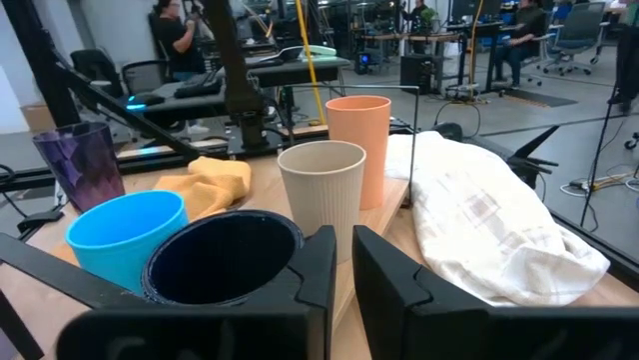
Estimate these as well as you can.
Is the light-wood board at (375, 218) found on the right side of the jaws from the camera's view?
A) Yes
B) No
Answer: A)
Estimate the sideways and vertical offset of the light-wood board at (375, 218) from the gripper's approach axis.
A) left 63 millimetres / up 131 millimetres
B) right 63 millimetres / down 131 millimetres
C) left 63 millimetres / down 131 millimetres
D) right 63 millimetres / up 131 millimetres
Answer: B)
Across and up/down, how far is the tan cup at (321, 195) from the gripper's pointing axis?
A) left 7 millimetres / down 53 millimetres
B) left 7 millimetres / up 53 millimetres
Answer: A)
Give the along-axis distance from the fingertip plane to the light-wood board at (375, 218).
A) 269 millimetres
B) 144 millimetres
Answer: A)
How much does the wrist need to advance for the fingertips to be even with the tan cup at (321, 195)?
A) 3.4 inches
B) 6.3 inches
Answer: B)
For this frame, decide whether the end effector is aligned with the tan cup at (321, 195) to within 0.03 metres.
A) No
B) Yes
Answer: A)
